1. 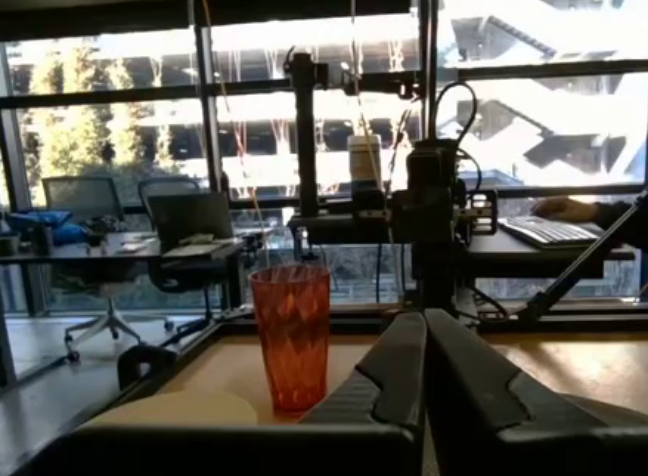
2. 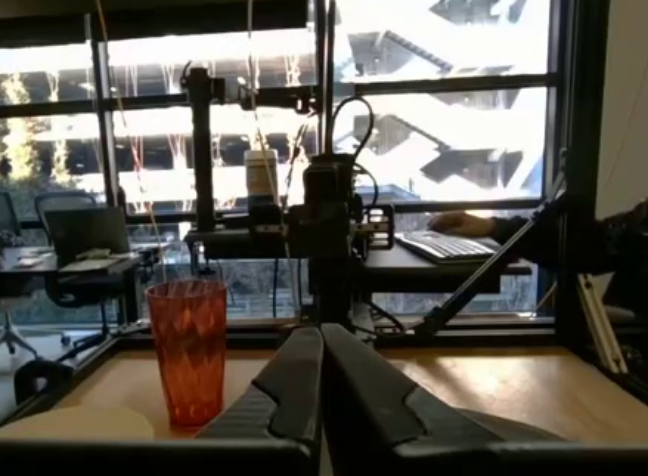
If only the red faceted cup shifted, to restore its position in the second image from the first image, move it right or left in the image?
left

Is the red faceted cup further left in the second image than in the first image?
yes

